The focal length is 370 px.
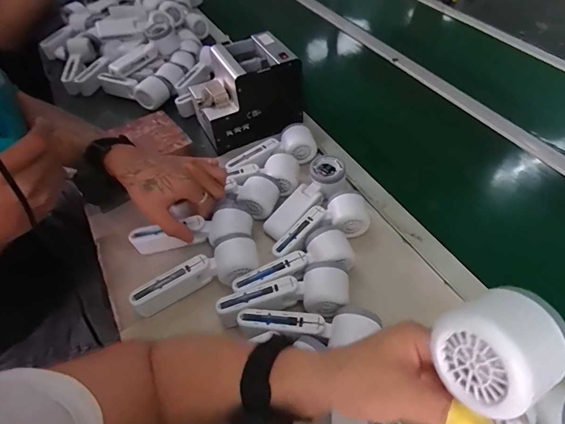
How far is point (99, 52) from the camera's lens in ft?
2.654

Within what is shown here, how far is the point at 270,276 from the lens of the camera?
48.9cm

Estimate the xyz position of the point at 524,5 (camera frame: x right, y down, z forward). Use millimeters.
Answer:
(1169, -996, 1695)

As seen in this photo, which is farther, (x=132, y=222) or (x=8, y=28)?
(x=8, y=28)

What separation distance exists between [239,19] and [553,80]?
4.364 feet

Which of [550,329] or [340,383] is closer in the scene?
[550,329]

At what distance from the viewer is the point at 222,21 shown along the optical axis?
115.5 cm

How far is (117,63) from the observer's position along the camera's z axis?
2.495ft

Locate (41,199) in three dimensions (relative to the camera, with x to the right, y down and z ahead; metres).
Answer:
(-0.251, -0.014, 0.406)

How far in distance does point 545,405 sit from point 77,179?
628mm

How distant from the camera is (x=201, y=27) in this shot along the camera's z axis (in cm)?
88.5

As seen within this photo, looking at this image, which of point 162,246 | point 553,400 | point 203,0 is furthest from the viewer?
point 203,0

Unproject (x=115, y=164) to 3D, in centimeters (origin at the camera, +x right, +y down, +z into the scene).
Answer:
(-22.7, -6.5, 52.3)

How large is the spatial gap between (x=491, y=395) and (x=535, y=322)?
0.046 metres

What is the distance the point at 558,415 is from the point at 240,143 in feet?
1.918

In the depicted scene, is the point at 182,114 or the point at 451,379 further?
the point at 182,114

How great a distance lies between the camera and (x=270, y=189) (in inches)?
22.82

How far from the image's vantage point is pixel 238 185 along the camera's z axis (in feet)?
1.941

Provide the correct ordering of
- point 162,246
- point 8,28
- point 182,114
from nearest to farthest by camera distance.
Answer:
point 162,246 → point 182,114 → point 8,28

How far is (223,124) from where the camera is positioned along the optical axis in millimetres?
643

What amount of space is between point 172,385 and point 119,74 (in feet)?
2.062

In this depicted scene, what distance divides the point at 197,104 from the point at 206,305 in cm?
35.6

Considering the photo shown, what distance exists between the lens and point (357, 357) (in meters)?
0.263
